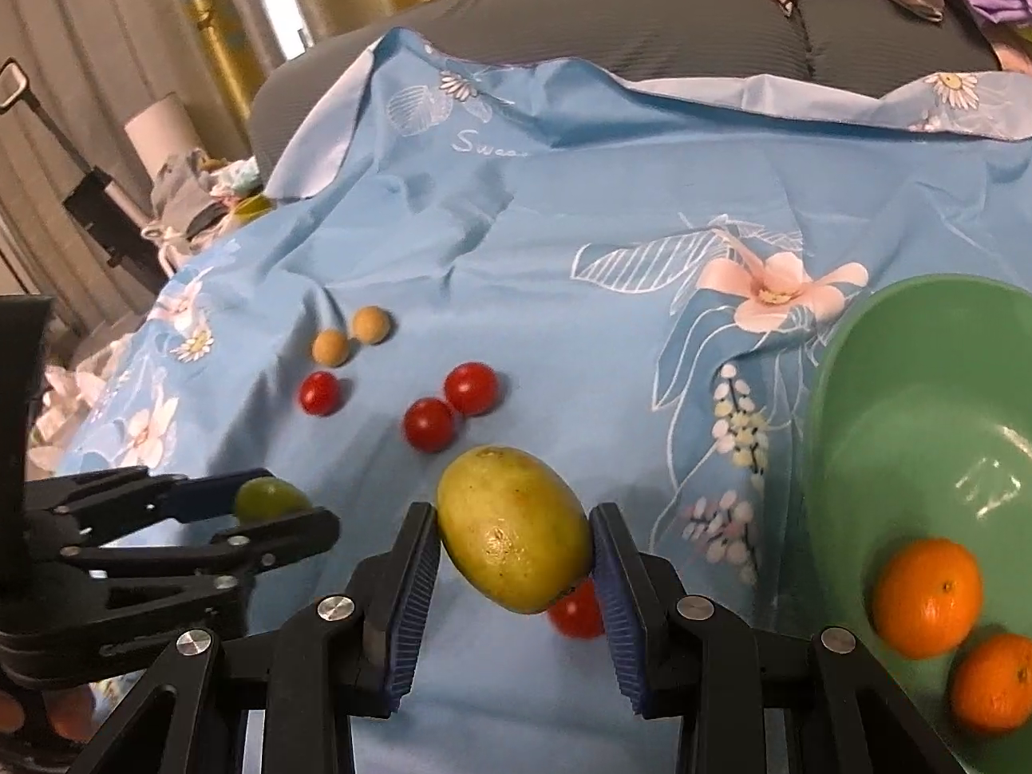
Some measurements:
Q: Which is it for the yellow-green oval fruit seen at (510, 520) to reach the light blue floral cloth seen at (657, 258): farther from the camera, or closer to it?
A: farther
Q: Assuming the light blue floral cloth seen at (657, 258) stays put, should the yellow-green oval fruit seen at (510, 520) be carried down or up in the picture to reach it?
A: up
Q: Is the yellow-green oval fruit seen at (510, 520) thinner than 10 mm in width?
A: no
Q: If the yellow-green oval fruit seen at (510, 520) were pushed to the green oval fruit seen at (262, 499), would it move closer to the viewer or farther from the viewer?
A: farther
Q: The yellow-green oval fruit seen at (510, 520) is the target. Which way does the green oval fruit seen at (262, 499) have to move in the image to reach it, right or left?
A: right
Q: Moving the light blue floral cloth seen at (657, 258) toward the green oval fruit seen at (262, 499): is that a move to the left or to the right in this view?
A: left
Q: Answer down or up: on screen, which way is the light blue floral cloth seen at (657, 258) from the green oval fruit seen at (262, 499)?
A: up
